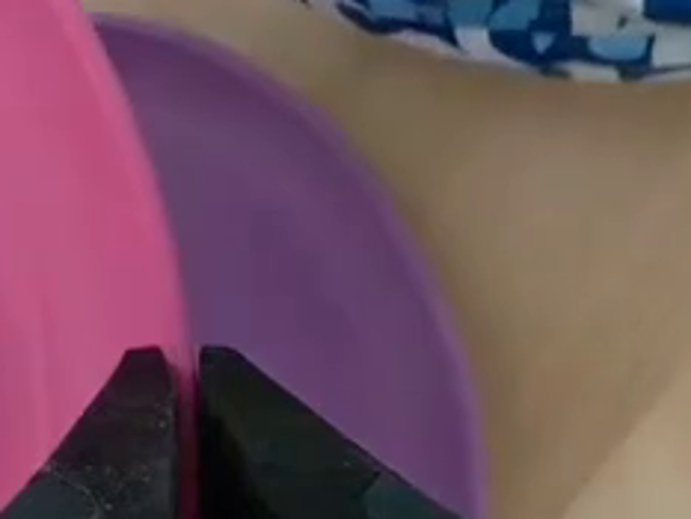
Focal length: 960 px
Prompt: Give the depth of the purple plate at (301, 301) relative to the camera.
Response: 20.3 centimeters

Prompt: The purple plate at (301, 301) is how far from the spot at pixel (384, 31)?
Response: 6.6 centimeters

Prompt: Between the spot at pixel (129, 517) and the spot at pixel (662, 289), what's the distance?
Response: 13.7 centimeters

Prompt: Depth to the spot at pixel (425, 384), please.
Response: 19.3 centimeters

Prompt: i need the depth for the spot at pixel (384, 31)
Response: 15.7 centimeters

